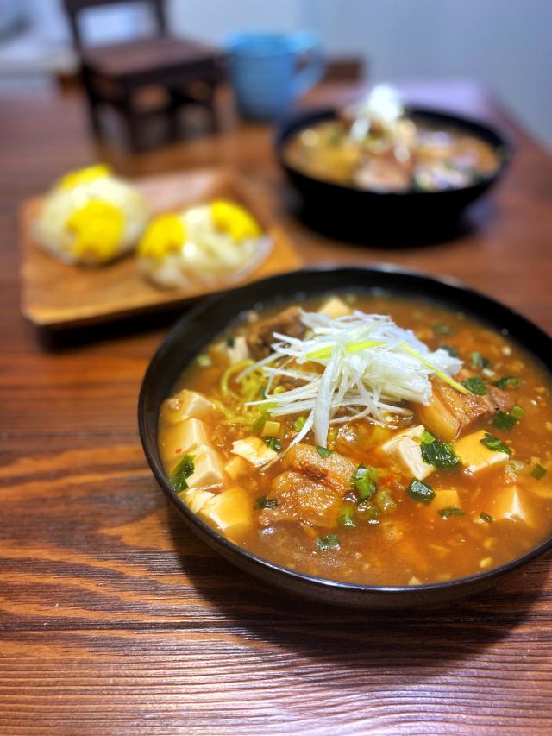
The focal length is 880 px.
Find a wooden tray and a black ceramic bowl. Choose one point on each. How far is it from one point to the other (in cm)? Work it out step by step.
Wooden tray: pixel (123, 277), depth ≈ 65.6 cm
Black ceramic bowl: pixel (385, 204), depth ≈ 67.2 cm
Offset in the image plane ≈ 20.6 cm
Depth offset = 67.2 - 65.6 = 1.6 cm
Distance = √(offset in the image plane² + depth offset²) = √(20.6² + 1.6²) = 20.7 cm
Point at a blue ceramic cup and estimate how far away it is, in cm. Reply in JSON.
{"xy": [272, 70], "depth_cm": 89.8}
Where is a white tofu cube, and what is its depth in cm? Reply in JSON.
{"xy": [478, 453], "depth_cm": 47.2}
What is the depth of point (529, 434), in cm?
48.6
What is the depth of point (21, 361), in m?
0.60
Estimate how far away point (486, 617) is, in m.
0.45
